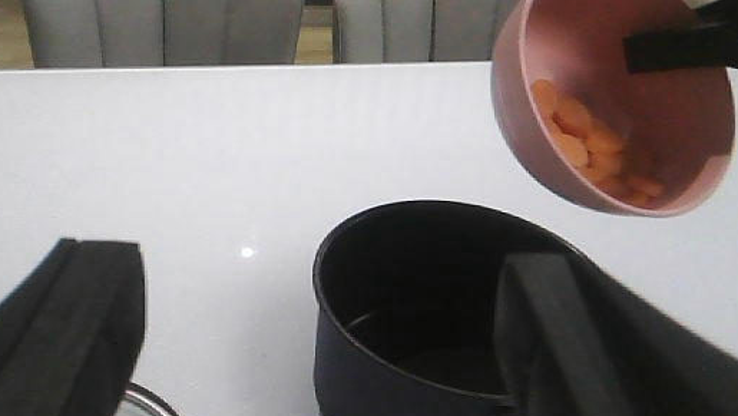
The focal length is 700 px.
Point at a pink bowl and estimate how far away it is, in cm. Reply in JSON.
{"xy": [563, 35], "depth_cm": 37.7}
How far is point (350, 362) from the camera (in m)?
0.353
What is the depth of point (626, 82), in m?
0.379
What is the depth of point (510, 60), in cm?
31.7
